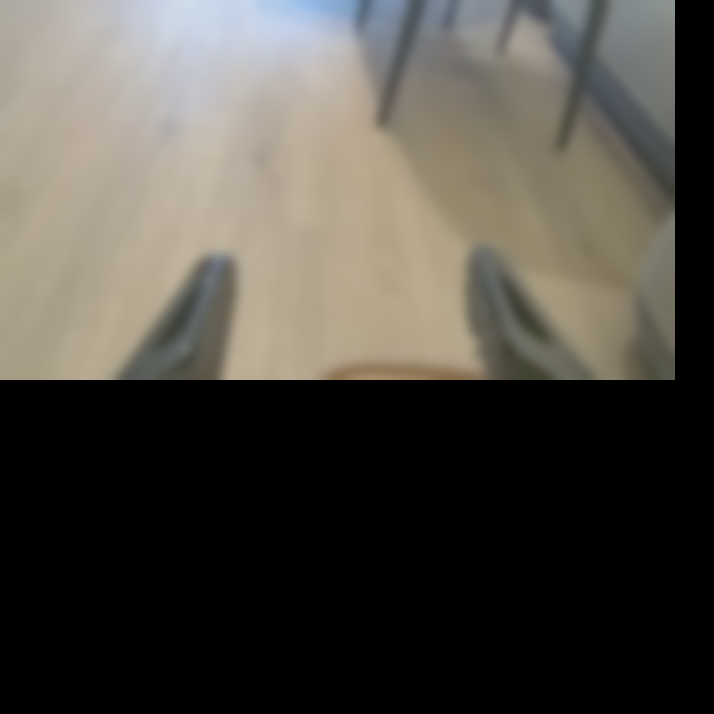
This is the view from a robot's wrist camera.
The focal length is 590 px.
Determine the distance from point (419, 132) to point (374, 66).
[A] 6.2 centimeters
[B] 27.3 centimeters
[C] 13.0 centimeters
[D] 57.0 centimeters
B
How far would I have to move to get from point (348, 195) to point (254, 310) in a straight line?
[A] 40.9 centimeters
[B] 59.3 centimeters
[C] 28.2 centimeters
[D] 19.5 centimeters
C
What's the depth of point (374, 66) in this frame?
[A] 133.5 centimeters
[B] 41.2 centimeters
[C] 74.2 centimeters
A
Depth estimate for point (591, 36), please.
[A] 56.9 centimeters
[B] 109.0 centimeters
B
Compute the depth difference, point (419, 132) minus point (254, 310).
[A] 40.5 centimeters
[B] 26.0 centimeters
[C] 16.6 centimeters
A
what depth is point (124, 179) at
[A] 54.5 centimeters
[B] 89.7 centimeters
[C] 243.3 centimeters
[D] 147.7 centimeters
B
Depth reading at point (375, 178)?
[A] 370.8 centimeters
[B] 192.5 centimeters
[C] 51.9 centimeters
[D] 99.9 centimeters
D
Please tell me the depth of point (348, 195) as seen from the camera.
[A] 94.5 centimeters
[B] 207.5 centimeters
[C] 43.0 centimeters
A
